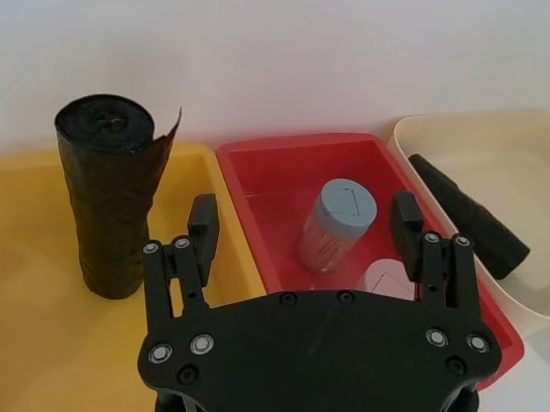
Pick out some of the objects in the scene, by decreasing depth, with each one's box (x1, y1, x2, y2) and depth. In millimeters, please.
1. red plastic bin: [217, 134, 524, 389], 417 mm
2. clear bottle with gray lid: [296, 178, 377, 273], 331 mm
3. black plastic bag roll: [55, 94, 181, 299], 205 mm

